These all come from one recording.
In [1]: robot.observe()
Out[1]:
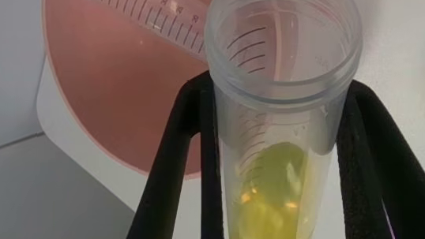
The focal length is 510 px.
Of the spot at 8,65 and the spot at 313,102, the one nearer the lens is the spot at 313,102.
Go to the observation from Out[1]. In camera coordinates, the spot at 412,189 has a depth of 3.5 inches.
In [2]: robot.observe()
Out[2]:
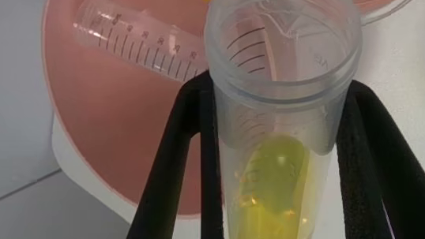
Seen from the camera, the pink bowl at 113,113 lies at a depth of 12.4 inches.
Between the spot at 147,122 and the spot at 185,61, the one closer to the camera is the spot at 185,61.
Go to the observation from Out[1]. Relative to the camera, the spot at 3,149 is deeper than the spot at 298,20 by 12.6 inches.
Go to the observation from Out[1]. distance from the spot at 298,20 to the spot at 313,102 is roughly 1.0 inches
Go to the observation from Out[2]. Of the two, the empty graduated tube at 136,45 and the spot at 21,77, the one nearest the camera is the empty graduated tube at 136,45.
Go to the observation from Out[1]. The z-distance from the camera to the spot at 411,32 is 10.0 inches.
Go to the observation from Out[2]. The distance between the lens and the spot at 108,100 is 12.4 inches.
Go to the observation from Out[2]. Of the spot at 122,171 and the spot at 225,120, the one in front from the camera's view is the spot at 225,120.
